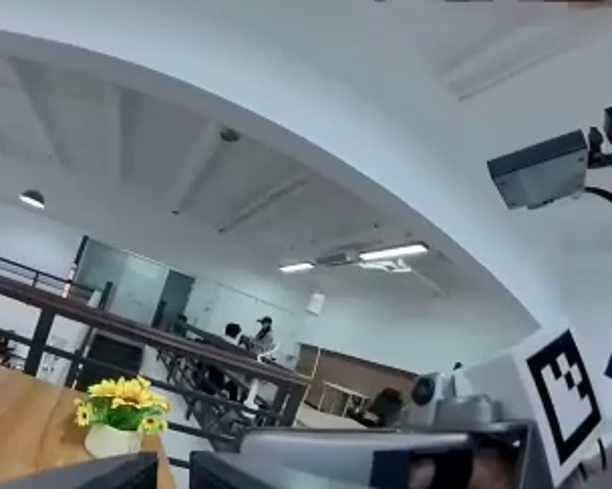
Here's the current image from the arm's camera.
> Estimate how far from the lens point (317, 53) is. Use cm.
181.7 cm.
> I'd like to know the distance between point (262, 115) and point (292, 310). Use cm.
594.1 cm.
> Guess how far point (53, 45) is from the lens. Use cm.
102.6 cm.
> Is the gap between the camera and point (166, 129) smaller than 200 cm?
Nope.
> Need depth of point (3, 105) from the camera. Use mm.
3078 mm.
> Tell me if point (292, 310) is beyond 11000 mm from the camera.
Nope.
